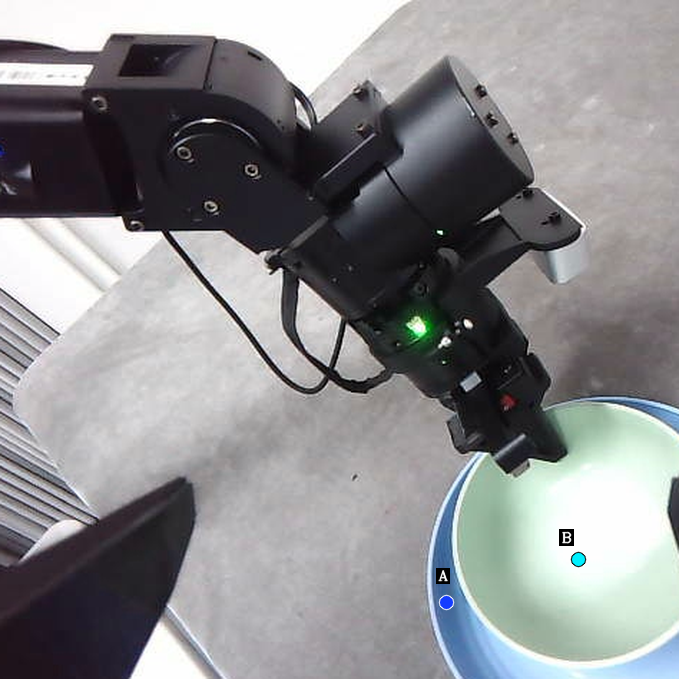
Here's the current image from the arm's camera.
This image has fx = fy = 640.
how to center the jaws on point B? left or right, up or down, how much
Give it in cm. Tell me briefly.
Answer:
8.4 centimetres right and 18.0 centimetres down.
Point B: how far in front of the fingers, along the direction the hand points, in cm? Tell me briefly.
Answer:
Still 19.8 centimetres.
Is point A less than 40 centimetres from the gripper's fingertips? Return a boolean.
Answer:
true
